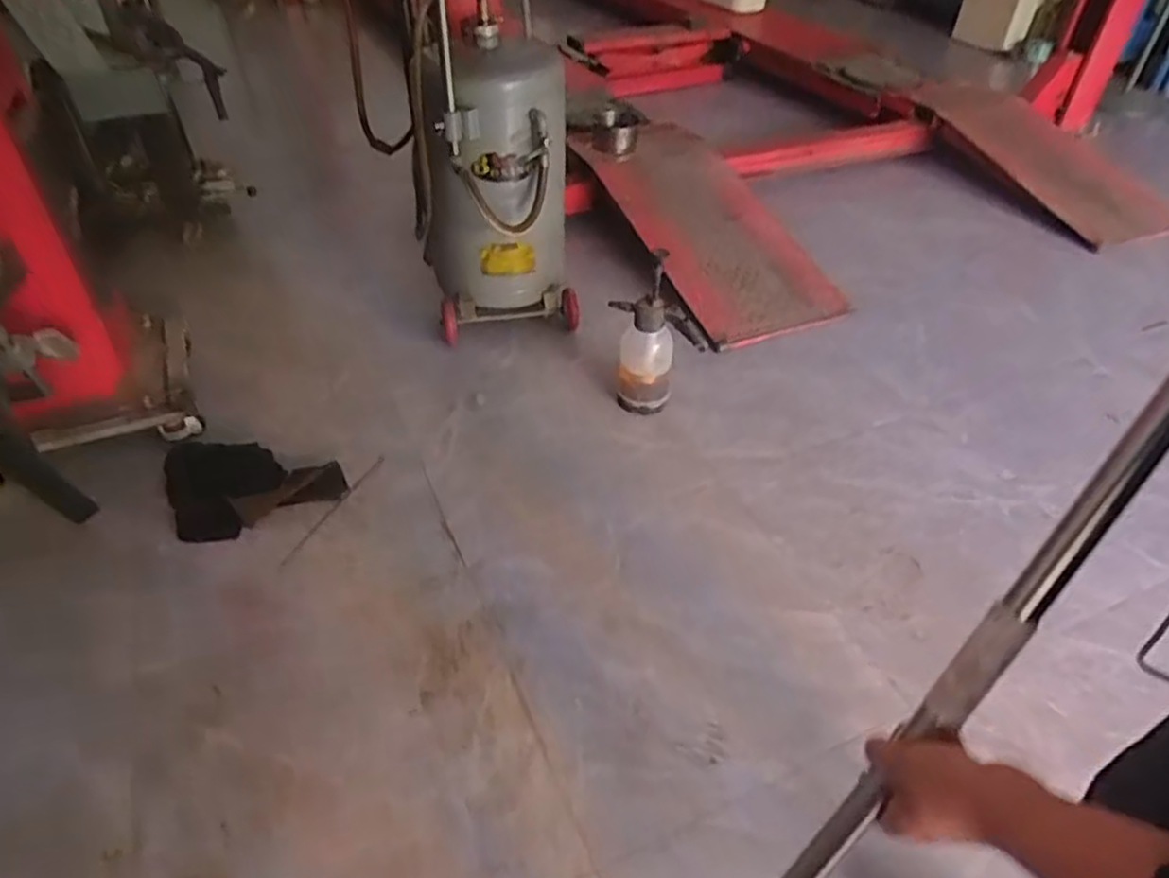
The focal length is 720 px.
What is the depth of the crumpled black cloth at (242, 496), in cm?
154.2
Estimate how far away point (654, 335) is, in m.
1.579
